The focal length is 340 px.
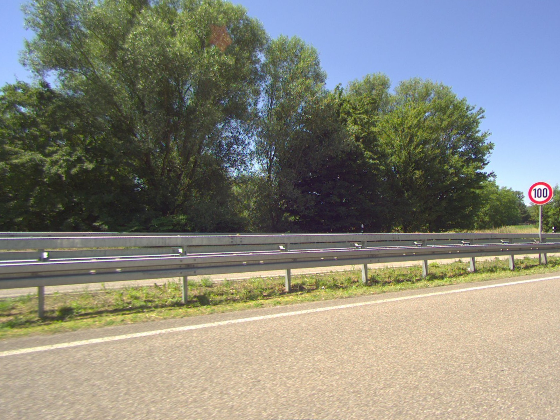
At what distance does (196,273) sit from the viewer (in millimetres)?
7112

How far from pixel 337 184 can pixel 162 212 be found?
12.9 m

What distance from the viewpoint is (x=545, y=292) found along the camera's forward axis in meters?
6.38

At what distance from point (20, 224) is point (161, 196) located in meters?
7.37

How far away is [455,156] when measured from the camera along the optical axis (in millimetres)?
30955

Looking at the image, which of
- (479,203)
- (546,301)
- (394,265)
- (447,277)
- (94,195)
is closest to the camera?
(546,301)

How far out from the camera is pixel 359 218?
92.9 ft

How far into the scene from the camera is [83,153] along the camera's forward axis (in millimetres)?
18439

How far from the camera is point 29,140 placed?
19587 millimetres

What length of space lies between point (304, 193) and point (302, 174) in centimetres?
374

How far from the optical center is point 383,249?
7746 mm

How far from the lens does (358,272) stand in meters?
8.33

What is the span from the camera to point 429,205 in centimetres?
3454

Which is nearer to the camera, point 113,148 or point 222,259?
point 222,259

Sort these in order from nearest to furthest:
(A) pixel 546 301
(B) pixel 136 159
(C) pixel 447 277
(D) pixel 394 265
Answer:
(A) pixel 546 301, (C) pixel 447 277, (D) pixel 394 265, (B) pixel 136 159

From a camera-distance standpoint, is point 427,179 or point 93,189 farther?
point 427,179

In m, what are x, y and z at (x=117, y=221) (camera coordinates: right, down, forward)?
(-8.92, 0.63, 19.59)

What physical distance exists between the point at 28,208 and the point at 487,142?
37296 mm

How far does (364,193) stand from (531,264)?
21.4 metres

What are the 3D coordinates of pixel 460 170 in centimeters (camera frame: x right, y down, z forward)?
(1664, -348, 3075)

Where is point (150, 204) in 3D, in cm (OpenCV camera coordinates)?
(-804, -31, 2209)

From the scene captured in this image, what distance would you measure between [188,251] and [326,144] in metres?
20.0

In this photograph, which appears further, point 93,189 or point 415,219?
point 415,219
